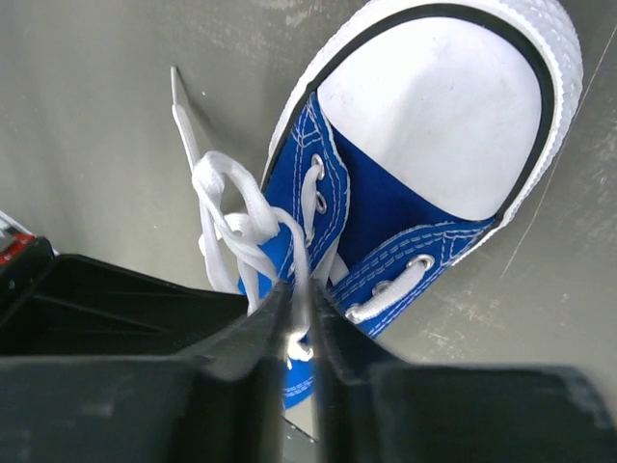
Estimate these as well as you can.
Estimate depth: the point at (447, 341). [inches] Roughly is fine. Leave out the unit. 8
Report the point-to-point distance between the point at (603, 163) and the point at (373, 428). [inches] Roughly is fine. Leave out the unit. 6
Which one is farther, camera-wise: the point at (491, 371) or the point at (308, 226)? point at (308, 226)
